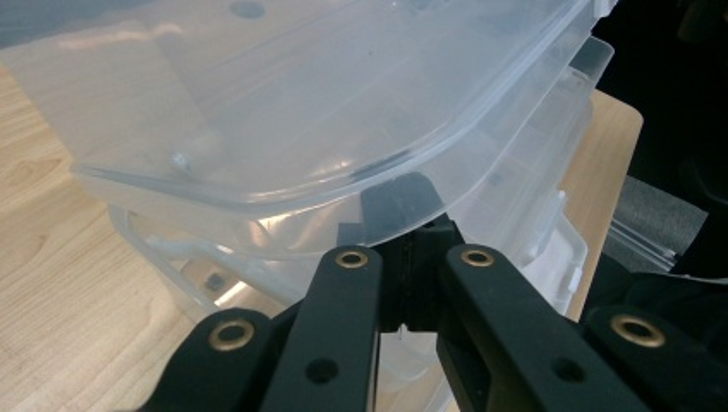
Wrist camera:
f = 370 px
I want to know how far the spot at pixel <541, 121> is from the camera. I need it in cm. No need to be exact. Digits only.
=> 44
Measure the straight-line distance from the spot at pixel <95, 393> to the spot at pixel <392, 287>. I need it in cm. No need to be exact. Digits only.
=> 22
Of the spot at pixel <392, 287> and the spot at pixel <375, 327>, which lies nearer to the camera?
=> spot at pixel <375, 327>
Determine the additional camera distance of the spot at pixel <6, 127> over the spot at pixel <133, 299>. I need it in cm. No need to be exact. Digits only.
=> 7
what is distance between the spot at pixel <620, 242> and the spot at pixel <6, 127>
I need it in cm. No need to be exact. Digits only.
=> 143
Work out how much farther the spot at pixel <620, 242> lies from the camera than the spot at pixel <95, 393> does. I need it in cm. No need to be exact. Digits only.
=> 96
